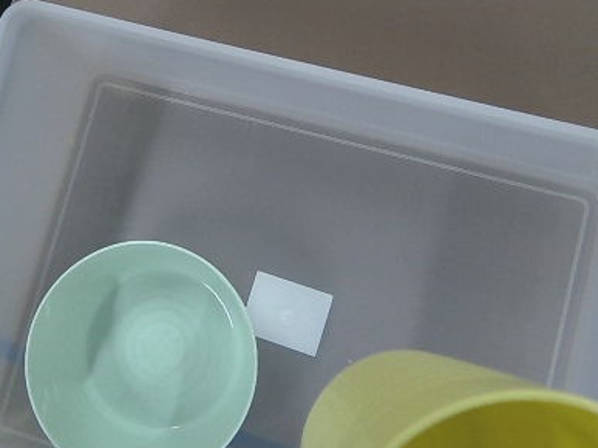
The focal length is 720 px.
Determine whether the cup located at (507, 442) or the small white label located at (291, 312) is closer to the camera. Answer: the cup
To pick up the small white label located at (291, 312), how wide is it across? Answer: 46 mm
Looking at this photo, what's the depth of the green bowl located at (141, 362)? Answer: 405 mm
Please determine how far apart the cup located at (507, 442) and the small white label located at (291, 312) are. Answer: 208 mm
